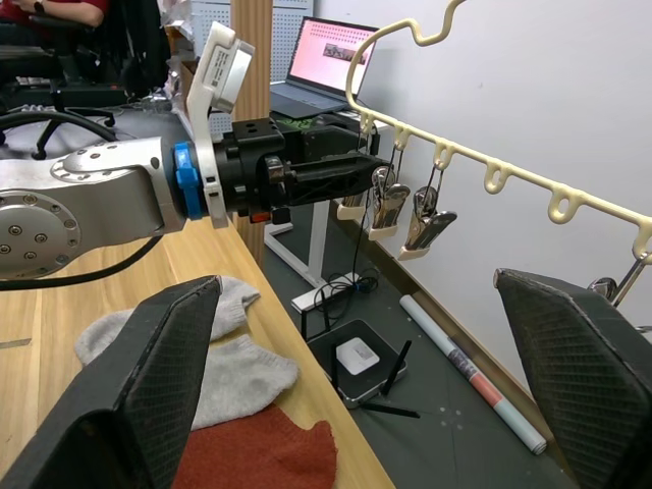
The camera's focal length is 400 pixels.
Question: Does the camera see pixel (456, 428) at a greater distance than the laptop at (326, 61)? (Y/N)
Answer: N

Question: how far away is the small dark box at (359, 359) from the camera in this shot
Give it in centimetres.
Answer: around 111 cm

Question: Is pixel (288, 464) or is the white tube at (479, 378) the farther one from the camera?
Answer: the white tube at (479, 378)

